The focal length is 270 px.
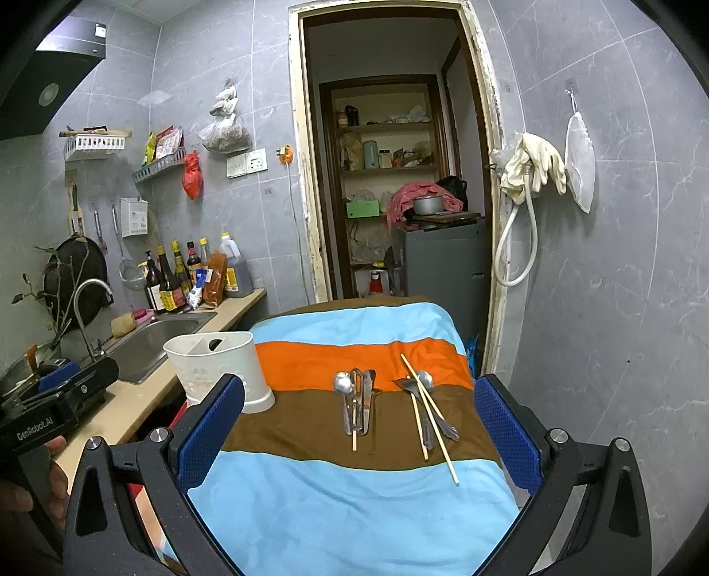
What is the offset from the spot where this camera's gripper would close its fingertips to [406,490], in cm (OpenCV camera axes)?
(5.7, 18.5, 12.6)

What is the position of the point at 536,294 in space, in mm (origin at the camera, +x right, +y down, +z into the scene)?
(685, -17, 876)

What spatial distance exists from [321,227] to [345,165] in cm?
131.4

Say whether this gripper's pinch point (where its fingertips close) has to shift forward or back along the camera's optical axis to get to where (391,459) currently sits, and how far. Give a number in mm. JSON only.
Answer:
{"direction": "forward", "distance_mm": 177}

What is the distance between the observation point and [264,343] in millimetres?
606

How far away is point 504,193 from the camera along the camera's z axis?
0.85 m

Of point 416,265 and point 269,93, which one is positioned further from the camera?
point 416,265

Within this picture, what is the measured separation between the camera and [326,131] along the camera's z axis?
1.89m

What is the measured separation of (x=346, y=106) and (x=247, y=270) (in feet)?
5.78

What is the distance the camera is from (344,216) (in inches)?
84.14

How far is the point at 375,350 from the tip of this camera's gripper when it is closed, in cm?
44.4

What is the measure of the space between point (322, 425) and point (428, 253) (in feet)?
3.63

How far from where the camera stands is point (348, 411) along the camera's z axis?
401 millimetres

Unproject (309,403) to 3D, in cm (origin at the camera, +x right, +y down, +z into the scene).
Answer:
(-7.8, 17.6, 42.9)

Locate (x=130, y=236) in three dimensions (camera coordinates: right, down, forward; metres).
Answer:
(-0.939, -0.259, 0.821)

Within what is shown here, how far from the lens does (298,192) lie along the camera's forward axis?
0.92 meters

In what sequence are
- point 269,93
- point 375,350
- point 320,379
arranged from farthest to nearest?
point 269,93, point 375,350, point 320,379

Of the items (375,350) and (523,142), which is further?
(523,142)

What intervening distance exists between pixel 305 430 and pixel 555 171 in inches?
34.58

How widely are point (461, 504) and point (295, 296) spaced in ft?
3.13

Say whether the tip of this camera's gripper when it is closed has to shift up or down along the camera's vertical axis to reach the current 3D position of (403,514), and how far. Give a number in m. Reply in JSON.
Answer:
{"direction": "down", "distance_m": 0.196}

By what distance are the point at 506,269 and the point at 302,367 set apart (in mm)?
849

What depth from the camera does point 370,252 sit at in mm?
2224

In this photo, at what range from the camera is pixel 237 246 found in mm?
949

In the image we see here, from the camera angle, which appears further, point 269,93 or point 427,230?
point 427,230

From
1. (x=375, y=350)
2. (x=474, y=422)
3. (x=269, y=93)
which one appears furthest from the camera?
(x=269, y=93)

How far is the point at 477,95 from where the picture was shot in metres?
0.78
